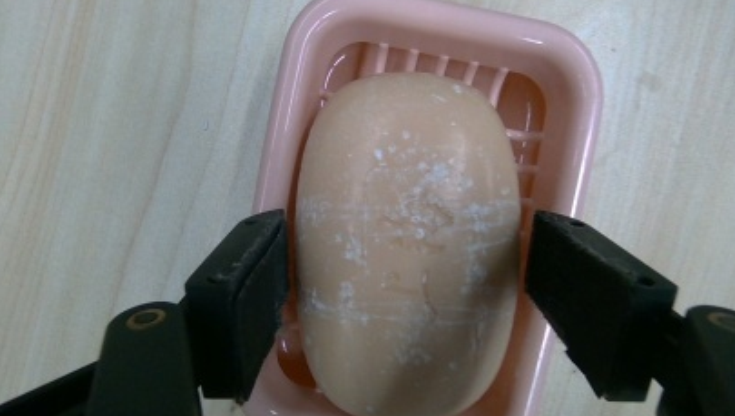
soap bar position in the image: column 407, row 247
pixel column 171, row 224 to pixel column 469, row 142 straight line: 0.105 m
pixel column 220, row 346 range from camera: 0.067 m
